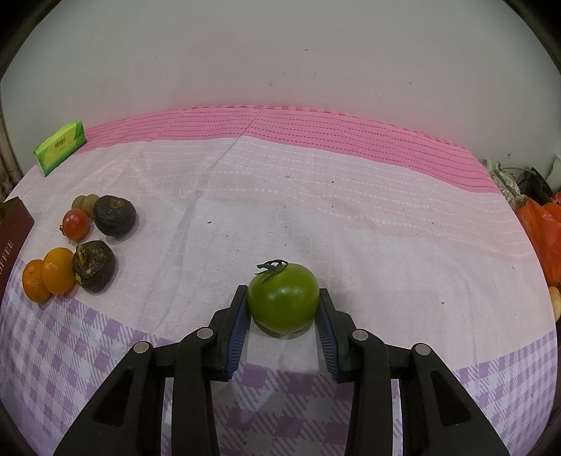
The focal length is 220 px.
Distance to the table at <316, 196> exceeds distance to the green tomato at <283, 302> by how much?
approx. 9.2 cm
Could you estimate how far pixel <310, 98> is from the camera?
approx. 33.1 cm
Which of pixel <354, 274> and pixel <159, 93> is at the front, depth-wise?
pixel <354, 274>
Nearer to camera: pixel <209, 238>, or pixel <279, 363>?
pixel <279, 363>
I want to know how far pixel <301, 249> is from the camera.
approx. 14.9 cm
